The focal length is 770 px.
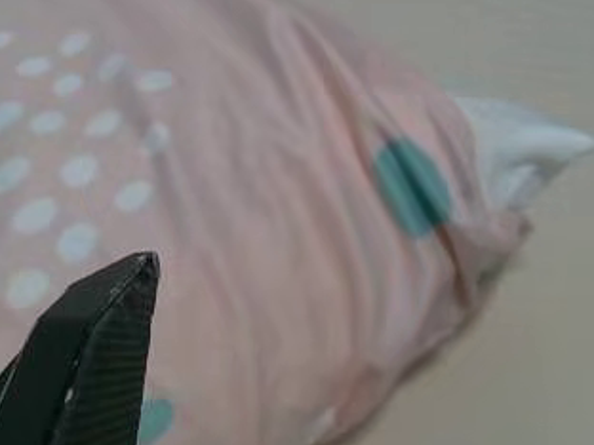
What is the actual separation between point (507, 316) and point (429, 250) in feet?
0.399

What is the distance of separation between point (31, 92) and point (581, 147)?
21.6 cm

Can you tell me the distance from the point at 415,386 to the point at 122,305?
28.5 centimetres

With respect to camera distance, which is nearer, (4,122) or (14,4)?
(4,122)

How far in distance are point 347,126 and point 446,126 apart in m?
0.037

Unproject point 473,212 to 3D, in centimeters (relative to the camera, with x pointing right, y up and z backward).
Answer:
(6.3, 0.4, -27.3)

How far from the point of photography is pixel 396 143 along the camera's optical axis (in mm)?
278

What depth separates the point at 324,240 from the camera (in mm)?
277

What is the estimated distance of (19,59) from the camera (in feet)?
1.049

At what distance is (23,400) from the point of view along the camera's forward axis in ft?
0.255

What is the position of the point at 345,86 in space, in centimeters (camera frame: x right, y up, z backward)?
(1.9, 5.2, -29.3)

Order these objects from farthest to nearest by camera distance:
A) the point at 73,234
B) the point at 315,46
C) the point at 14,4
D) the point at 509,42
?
the point at 509,42, the point at 14,4, the point at 315,46, the point at 73,234

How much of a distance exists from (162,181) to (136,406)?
182 mm

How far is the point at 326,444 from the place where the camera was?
13.49 inches

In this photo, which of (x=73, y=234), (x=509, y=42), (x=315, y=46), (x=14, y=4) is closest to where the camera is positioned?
(x=73, y=234)

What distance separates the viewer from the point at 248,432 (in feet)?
0.902

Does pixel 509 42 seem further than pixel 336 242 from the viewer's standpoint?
Yes

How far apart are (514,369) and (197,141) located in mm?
189

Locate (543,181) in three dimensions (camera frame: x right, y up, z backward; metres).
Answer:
(0.095, 0.016, -0.291)

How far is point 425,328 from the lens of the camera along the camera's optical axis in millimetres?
290

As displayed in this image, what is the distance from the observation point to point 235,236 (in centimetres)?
27.4

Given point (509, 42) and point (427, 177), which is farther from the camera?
point (509, 42)

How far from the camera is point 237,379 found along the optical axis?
0.884 feet
